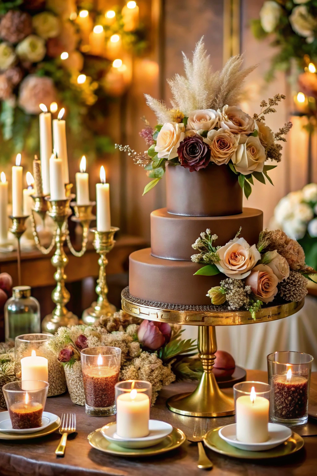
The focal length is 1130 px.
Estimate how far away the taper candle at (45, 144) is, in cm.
242.7
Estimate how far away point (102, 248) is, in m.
2.343
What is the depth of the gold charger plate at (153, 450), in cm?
179.8
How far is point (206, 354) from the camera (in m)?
1.964
